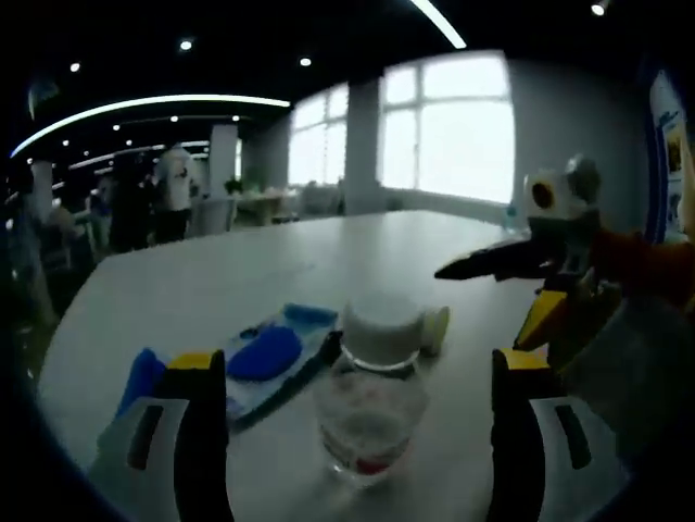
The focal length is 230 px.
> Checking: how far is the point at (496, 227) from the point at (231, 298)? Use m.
In the real scene, the point at (496, 227) and the point at (231, 298) are separated by 1.70 metres, point to point.
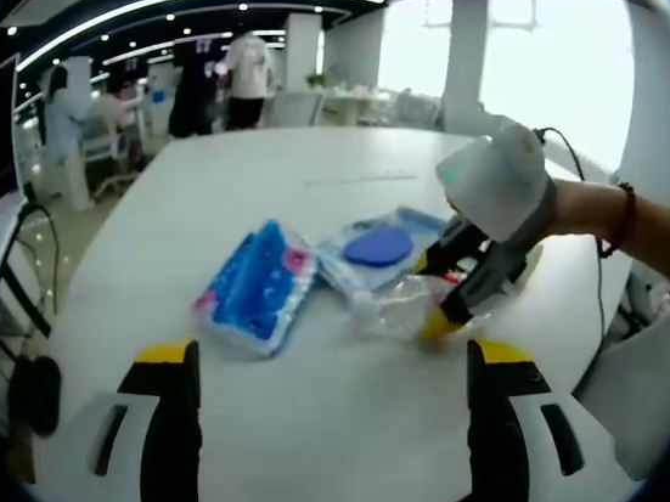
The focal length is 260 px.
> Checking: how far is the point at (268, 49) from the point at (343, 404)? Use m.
In the real scene, the point at (268, 49) and the point at (343, 404) are separated by 2.87 metres, point to point.
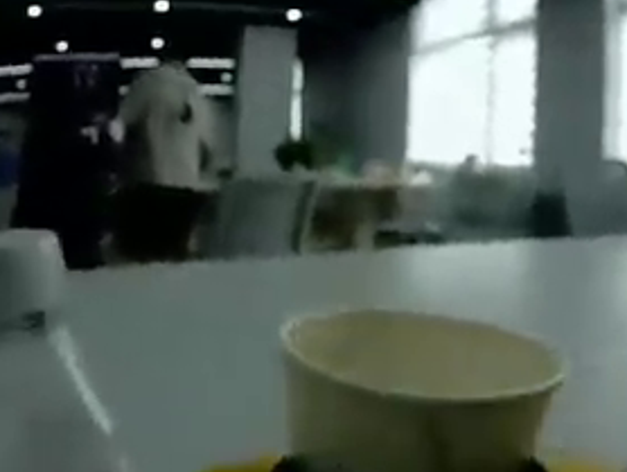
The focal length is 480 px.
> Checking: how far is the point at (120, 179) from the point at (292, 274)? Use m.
In the real scene, the point at (120, 179) and the point at (292, 274) are separated by 1.90 metres, point to point.
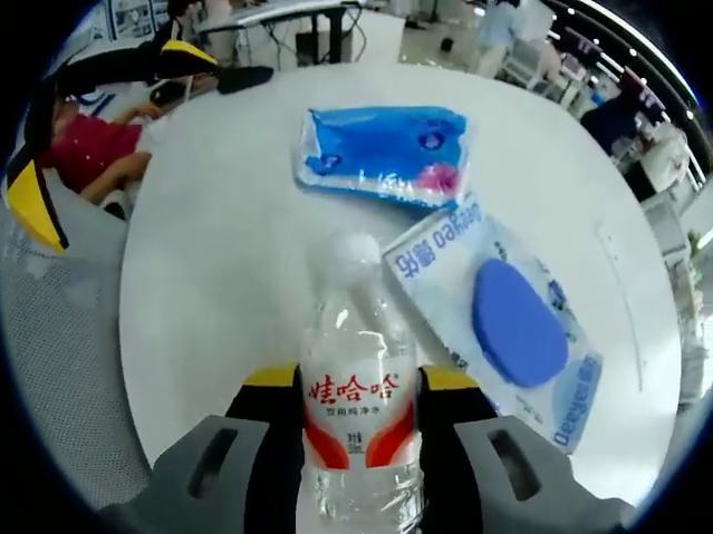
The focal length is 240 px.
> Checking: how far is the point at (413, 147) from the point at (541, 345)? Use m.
In the real scene, the point at (413, 147) and the point at (541, 345) are separated by 0.18 metres, point to point.
